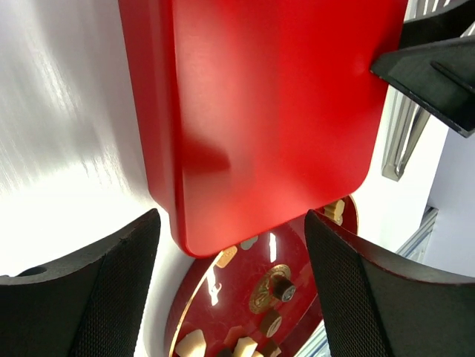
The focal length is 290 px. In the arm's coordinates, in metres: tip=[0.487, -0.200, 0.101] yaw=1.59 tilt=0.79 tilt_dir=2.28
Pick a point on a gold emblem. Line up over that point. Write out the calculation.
Gold emblem: pixel (261, 300)
Spot straight below the gripper: (212, 203)
Offset right in the image ≈ 0.115 m
Offset up in the image ≈ -0.203 m
Image right, in the arm's axes = (cos(yaw), sin(yaw)) = (cos(1.59), sin(1.59)) = (-0.019, 1.000)
Image up, in the arm's axes = (-sin(yaw), cos(yaw)) = (-1.000, -0.019)
Move = offset right × image right + offset up × image up = 0.115 × (-0.019, 1.000) + (-0.203) × (-1.000, -0.019) = (0.201, 0.119) m
New position = tip + move = (0.487, -0.200) + (0.201, 0.119) = (0.688, -0.081) m
Distance to move = √(0.201² + 0.119²) = 0.234 m
Lined up to begin with (within 0.02 m)? 0.234 ≥ 0.02, so no
